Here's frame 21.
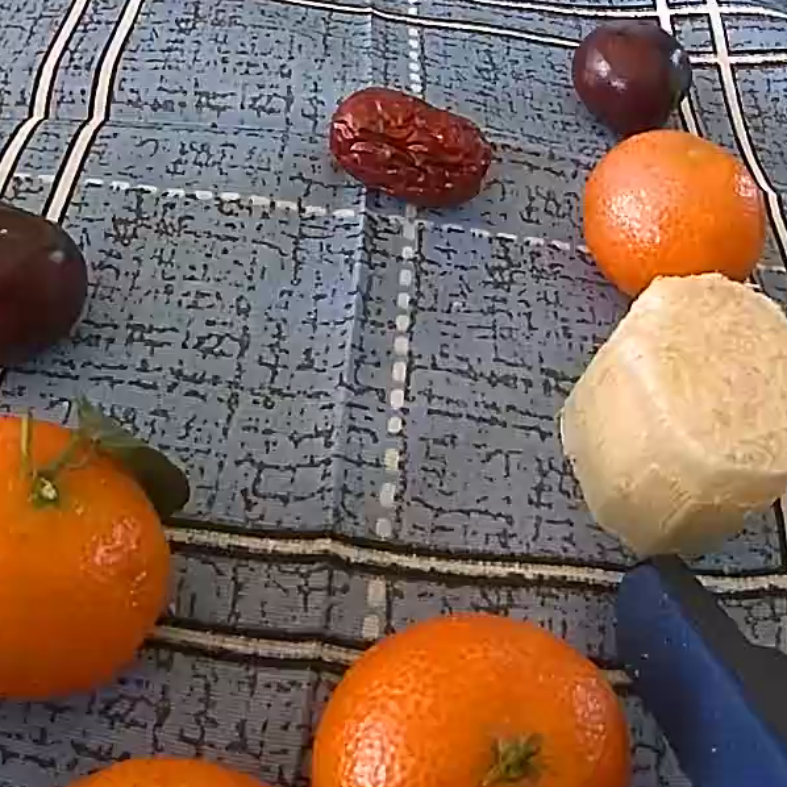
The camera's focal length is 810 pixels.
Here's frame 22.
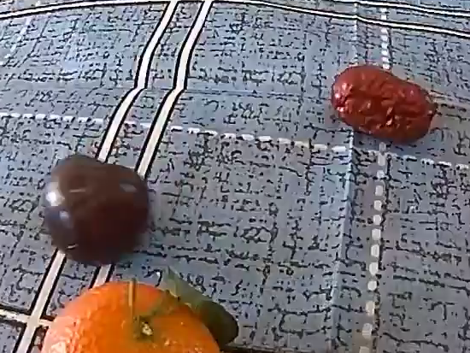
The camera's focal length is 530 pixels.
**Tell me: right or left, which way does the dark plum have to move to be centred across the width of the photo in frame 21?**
left

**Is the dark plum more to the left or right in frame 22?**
left

